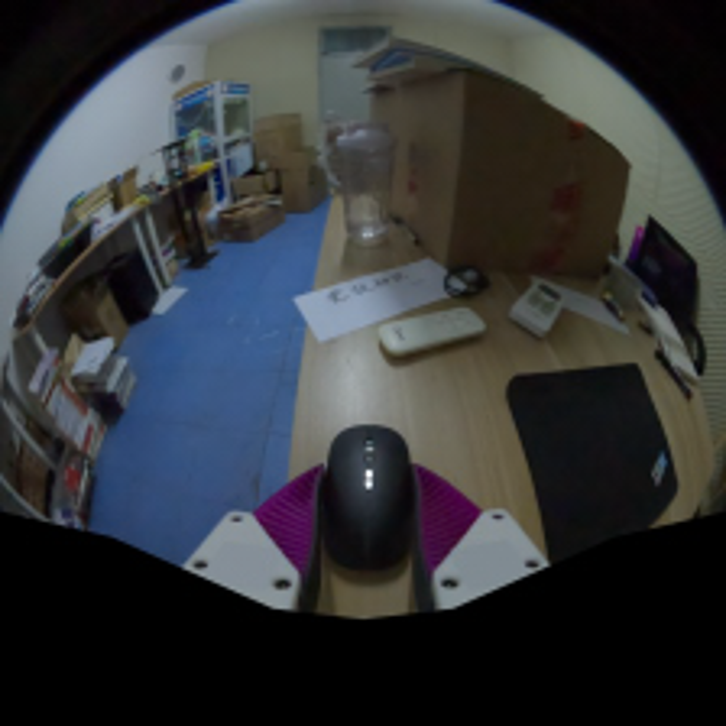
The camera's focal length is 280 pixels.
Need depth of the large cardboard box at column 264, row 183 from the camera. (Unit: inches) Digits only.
89.3
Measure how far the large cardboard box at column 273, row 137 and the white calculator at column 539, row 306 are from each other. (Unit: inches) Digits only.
119.2
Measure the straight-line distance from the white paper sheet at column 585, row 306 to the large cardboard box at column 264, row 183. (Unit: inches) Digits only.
113.7
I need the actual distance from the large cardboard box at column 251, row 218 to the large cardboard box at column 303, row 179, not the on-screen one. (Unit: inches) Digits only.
31.7
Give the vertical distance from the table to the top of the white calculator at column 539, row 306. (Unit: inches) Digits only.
0.8
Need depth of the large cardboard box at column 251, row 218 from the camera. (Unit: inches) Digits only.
79.4
